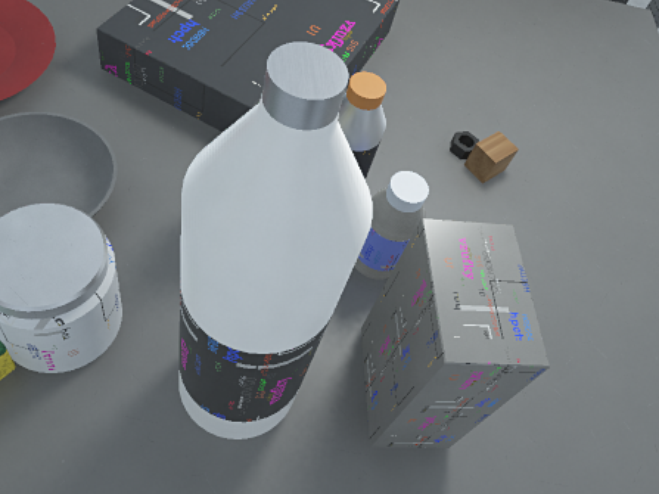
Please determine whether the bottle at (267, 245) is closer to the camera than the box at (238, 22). Yep.
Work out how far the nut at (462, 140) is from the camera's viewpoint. 26.0 inches.
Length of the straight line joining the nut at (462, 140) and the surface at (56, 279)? 16.8 inches.
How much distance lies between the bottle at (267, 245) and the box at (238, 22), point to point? 16.9 inches.
